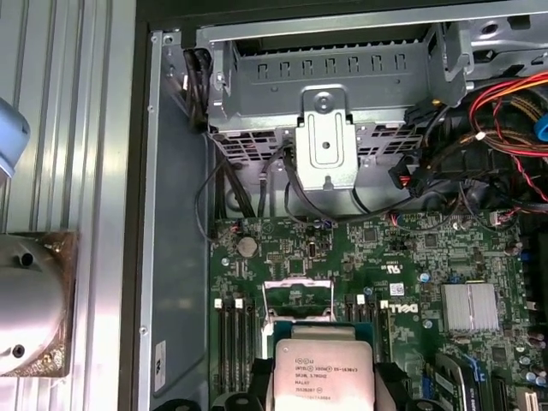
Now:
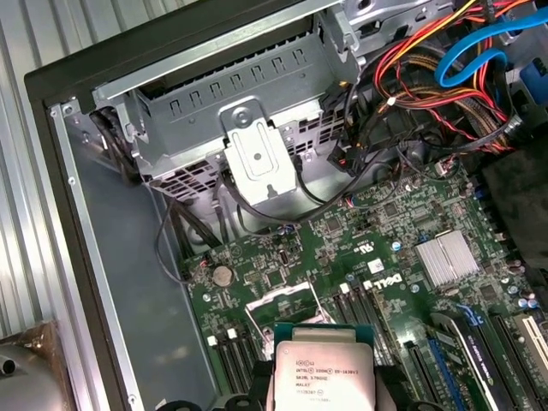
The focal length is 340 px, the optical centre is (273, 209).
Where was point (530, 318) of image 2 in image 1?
[533, 394]
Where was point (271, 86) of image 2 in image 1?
[362, 81]
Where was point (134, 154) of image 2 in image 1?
[215, 103]
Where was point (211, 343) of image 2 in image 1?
[216, 305]
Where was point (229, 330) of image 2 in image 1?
[237, 300]
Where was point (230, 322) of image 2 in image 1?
[239, 292]
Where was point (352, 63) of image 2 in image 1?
[458, 85]
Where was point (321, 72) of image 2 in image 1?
[416, 84]
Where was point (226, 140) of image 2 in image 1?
[300, 119]
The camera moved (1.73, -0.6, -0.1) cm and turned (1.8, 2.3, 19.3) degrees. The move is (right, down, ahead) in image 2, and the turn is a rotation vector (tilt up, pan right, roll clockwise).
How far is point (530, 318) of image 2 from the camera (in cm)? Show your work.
Same point in image 1: (533, 394)
Lens distortion: small
Corrected for the turn = (533, 394) rotated by (-1.8, -2.3, -19.3) degrees = (562, 309)
Shift in x = 562 - 530 = 32 px
Pixels from centre = 562 - 273 = 289 px
Depth = (focal length * move right - pixels from centre * move ahead) / shift = (340 * 1.73 - 289 * (-0.1)) / 32 = (588.2 - (-28.9)) / 32 = 617.1 / 32 = 19.3 cm
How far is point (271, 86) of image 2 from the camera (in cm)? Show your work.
Same point in image 1: (362, 81)
Lens distortion: small
Corrected for the turn = (362, 81) rotated by (-1.8, -2.3, -19.3) degrees = (302, 74)
Shift in x = 302 - 271 = 31 px
Pixels from centre = 302 - 273 = 29 px
Depth = (focal length * move right - pixels from centre * move ahead) / shift = (340 * 1.73 - 29 * (-0.1)) / 31 = (588.2 - (-2.9)) / 31 = 591.1 / 31 = 19.1 cm
